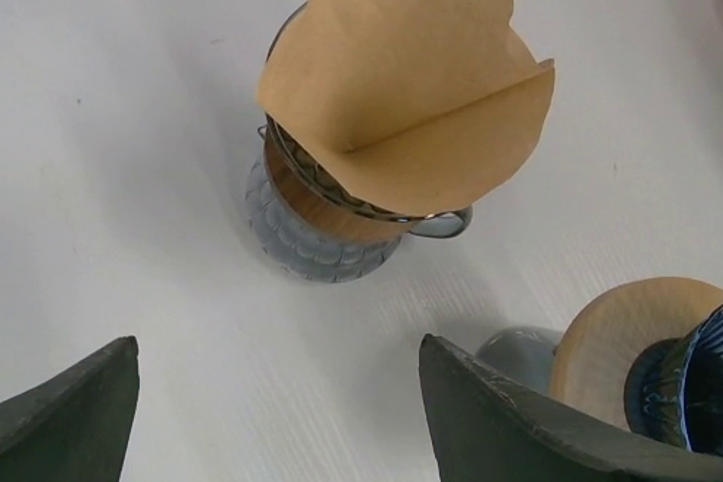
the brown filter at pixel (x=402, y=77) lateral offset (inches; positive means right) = +2.2
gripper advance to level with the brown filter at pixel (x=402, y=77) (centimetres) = 15.4
